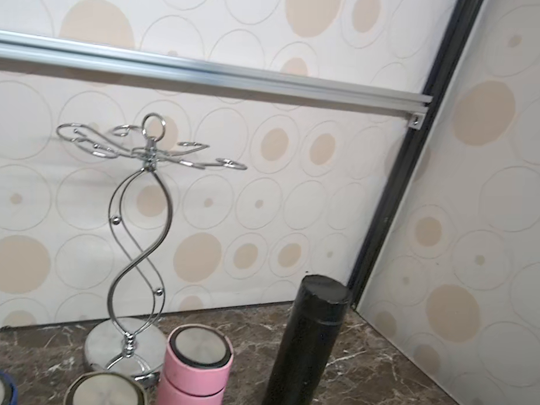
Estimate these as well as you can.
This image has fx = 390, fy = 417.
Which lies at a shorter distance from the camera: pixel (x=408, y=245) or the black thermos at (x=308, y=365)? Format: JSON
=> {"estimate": "black thermos at (x=308, y=365)"}
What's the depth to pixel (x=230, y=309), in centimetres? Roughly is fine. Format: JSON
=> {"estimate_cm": 80}
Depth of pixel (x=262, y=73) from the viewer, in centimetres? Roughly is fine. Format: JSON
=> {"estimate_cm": 65}
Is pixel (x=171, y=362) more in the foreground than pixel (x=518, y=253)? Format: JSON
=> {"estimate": true}
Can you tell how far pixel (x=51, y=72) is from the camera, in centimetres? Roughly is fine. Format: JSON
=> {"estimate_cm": 51}
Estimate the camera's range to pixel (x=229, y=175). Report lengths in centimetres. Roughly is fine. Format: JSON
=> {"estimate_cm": 73}
